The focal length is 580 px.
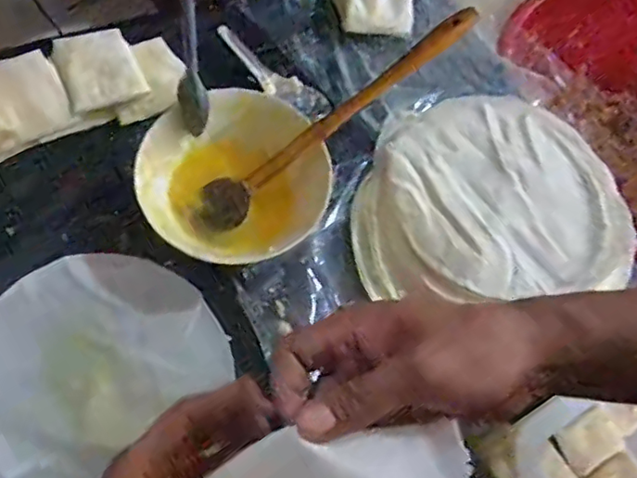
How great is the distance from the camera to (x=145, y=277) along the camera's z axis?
0.46 m

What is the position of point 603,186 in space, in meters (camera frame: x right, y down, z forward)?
(0.254, -0.048, 0.556)

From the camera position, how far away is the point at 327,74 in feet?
1.86

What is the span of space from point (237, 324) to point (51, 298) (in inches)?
5.83

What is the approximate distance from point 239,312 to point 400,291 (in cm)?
13.4

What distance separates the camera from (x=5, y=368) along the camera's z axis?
39.8cm

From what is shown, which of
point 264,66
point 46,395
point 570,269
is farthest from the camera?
point 264,66

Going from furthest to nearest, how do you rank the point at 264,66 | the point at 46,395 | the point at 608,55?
the point at 608,55
the point at 264,66
the point at 46,395

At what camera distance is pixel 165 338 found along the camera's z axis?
1.478 feet

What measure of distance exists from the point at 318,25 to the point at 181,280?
302 millimetres

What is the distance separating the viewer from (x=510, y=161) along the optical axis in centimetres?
54.1

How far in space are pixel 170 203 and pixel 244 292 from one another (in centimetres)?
9.6

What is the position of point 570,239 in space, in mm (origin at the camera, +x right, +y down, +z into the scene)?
(209, 0, 515)

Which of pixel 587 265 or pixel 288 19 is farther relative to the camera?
pixel 288 19

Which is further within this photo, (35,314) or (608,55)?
(608,55)

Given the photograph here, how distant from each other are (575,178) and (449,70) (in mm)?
165

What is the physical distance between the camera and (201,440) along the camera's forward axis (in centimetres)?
32.1

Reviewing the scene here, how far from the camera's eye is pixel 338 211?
1.660 ft

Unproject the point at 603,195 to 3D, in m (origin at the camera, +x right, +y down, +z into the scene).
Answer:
(0.252, -0.039, 0.552)

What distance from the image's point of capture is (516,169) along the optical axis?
53.8 cm

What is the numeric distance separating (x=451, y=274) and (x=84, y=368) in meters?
0.30

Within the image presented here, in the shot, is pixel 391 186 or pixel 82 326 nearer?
pixel 82 326

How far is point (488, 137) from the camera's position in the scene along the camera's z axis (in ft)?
1.82
